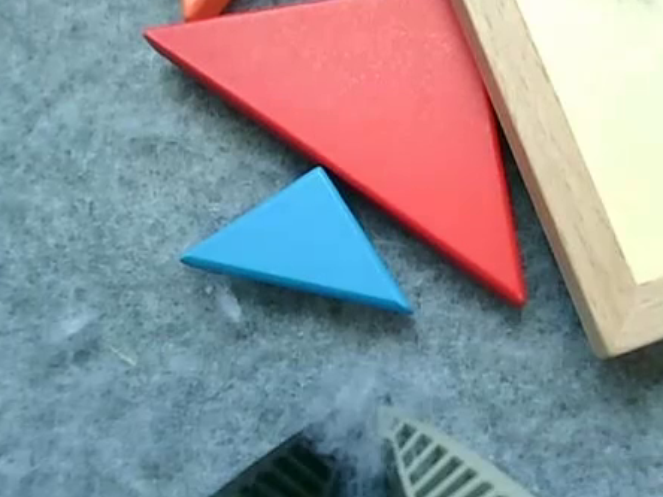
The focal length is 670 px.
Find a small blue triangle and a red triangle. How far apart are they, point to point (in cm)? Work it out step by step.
Small blue triangle: pixel (299, 241), depth ≈ 13.2 cm
Red triangle: pixel (383, 103), depth ≈ 13.3 cm
Difference in the image plane ≈ 3.2 cm
Depth difference = 13.3 − 13.2 = 0.1 cm
Total distance = √(difference in the image plane² + depth difference²) = √(3.2² + 0.1²) = 3.2 cm
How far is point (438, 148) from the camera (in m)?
0.131
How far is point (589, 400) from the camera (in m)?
0.132
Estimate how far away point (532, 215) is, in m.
0.137
